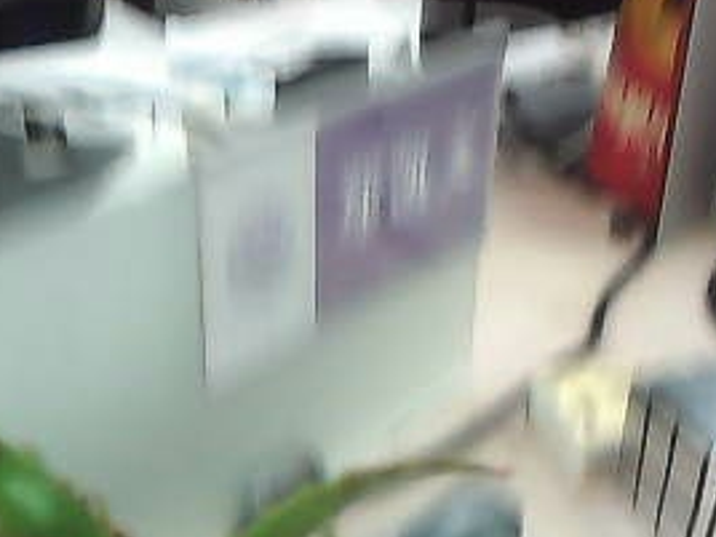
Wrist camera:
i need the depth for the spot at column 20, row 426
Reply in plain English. 371mm.
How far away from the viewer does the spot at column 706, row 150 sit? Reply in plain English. Maybe 765mm.
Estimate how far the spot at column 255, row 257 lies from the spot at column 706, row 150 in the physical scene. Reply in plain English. Straight line: 421mm.
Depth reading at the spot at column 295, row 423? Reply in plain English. 486mm, roughly.
